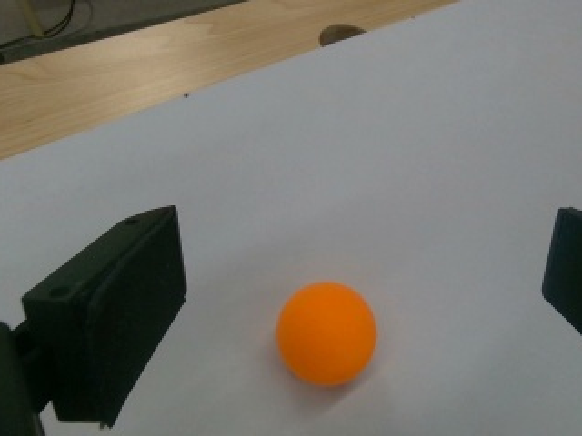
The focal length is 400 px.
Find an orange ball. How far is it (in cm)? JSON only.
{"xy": [326, 324], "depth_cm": 14.8}
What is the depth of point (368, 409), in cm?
16.7
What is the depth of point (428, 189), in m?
0.233
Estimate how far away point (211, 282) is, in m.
0.186
